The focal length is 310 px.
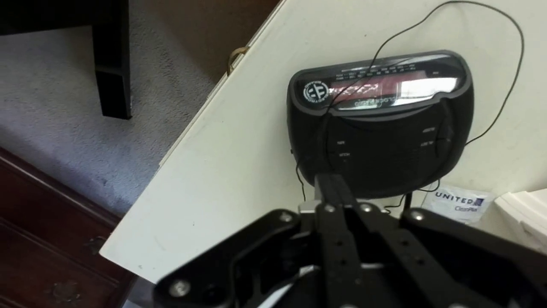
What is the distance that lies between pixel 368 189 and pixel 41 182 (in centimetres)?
110.0

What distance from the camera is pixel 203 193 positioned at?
30.5 centimetres

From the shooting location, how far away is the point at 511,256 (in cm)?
9.7

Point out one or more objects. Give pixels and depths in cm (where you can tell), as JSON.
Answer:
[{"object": "thin wire", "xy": [522, 45]}, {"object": "packet", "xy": [457, 203], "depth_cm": 31.2}, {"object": "black alarm clock", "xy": [380, 128], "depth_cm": 22.4}]

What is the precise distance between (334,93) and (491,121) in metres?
0.156

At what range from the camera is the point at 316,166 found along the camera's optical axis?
243 mm

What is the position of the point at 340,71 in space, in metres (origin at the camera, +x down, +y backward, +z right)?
(-0.064, -0.236, 0.049)

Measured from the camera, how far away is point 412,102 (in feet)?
0.732

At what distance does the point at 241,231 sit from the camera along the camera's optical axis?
4.43 inches

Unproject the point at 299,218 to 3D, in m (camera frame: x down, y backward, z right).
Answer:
(0.025, -0.126, 0.010)

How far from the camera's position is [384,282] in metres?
0.089

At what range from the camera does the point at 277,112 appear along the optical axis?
269 millimetres

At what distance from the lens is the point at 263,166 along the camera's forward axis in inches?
11.50

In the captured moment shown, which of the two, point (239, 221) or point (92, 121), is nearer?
point (239, 221)

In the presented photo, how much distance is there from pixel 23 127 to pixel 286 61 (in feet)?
3.618

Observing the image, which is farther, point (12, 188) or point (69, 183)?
point (69, 183)

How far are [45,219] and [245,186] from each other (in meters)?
0.906

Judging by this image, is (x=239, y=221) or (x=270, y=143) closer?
(x=270, y=143)
